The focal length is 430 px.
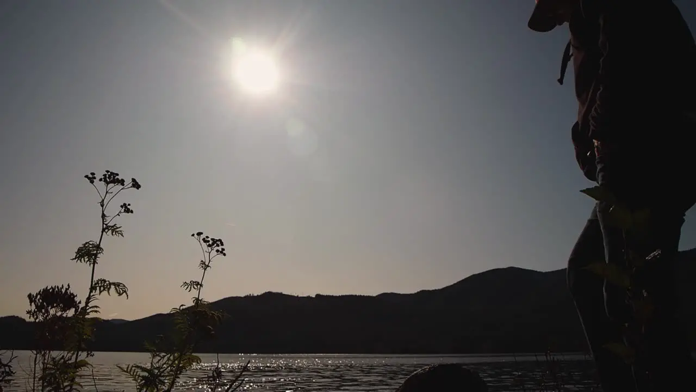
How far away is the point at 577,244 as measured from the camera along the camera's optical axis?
2.96 meters

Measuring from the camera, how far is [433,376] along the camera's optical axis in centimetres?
776

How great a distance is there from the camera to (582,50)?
284 centimetres

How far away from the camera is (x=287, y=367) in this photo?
227ft

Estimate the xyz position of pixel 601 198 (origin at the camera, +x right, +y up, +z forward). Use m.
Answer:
(0.64, -0.01, 1.10)

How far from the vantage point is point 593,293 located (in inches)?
110

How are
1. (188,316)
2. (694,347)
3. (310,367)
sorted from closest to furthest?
1. (694,347)
2. (188,316)
3. (310,367)

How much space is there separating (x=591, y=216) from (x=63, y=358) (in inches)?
186

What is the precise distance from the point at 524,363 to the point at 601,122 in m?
69.2

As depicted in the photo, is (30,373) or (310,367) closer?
(30,373)

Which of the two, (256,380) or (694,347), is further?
(256,380)

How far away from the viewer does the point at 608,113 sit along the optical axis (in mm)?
2295

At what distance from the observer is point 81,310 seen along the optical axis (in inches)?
170

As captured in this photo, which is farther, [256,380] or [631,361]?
[256,380]

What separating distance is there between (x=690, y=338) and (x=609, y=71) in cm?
140

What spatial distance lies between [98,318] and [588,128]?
4.69 meters

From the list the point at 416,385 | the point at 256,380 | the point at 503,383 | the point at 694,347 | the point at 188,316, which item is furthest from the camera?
the point at 256,380

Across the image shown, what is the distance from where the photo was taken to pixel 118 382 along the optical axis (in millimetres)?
38281

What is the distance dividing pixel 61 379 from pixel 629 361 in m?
4.54

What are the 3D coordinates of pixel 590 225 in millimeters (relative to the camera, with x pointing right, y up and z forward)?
(1609, -196, 2865)

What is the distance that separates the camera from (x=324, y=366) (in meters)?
71.2

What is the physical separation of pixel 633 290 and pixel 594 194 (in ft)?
0.88

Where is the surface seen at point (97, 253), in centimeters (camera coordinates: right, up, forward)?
(-271, -62, 467)
